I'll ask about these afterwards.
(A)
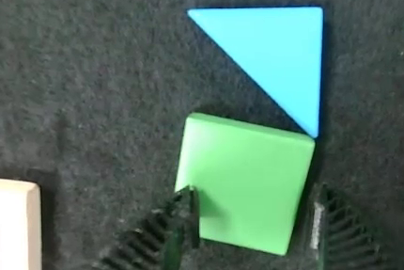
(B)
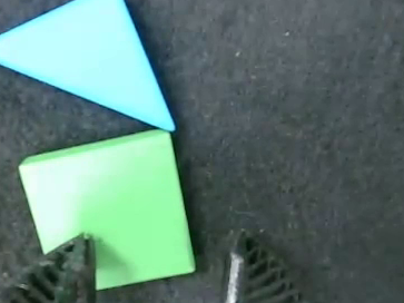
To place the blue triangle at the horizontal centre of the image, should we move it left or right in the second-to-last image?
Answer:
left
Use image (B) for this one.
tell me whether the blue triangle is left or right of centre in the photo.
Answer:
left
